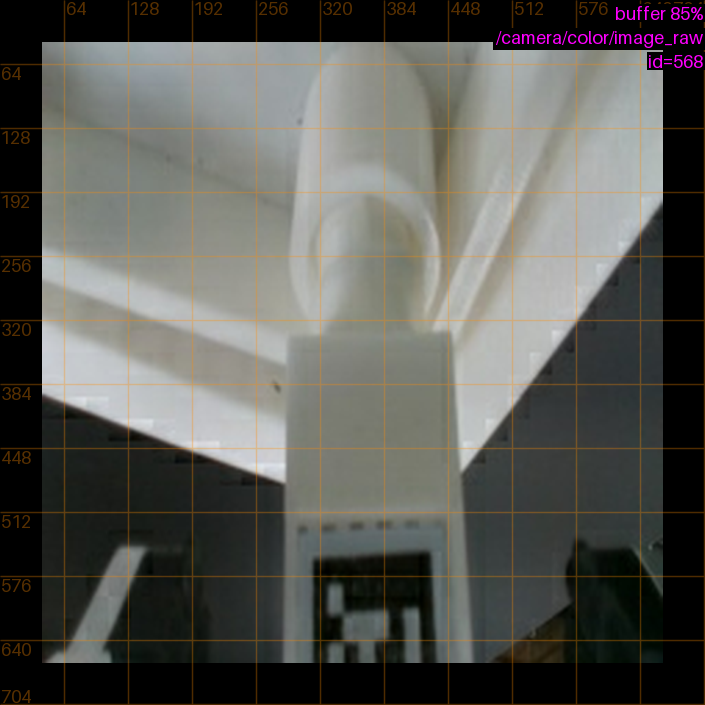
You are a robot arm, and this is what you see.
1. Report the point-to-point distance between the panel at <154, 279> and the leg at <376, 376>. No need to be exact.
6 cm.
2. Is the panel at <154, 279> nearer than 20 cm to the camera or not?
Yes.
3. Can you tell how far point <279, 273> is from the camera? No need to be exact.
11 cm.
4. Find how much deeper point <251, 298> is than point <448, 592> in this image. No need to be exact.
4 cm.
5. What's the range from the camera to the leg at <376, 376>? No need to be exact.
7 cm.
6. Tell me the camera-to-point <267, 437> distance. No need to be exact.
12 cm.
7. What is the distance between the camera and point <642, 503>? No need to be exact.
20 cm.
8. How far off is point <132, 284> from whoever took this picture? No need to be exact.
10 cm.
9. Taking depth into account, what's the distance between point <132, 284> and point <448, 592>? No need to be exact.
8 cm.
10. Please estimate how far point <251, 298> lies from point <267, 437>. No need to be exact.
3 cm.
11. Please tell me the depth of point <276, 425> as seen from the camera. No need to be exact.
12 cm.
